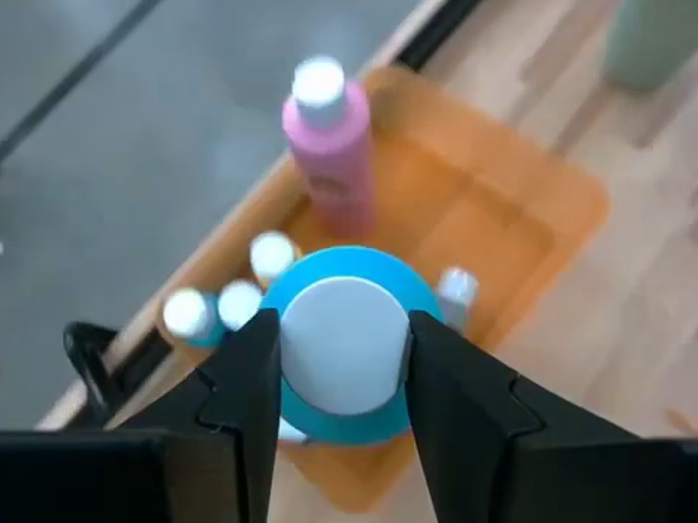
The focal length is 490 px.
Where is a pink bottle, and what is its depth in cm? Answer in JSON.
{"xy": [326, 114], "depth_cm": 24.7}
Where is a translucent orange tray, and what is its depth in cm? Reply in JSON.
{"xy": [492, 209], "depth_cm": 37.1}
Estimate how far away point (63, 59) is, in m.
1.685
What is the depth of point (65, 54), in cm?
169.1
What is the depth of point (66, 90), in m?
1.637
